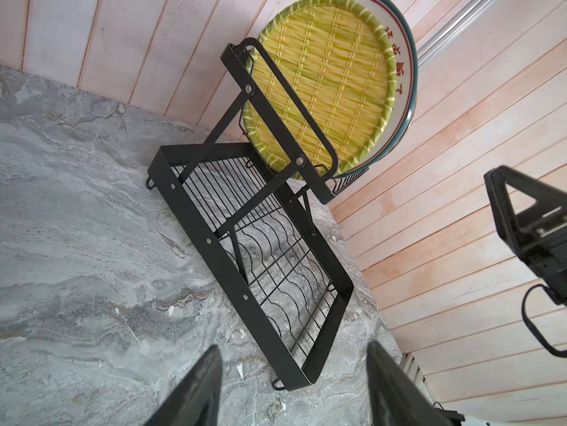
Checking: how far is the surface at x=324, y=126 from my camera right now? About 28.1 cm.
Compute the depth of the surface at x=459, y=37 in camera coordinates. About 68.3 cm.
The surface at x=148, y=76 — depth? About 47.3 cm.
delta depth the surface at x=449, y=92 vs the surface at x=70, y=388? About 46.2 cm.
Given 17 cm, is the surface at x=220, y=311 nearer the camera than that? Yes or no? No.
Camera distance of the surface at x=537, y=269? About 22.5 cm.
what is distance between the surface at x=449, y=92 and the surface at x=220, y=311 About 83.0 cm.
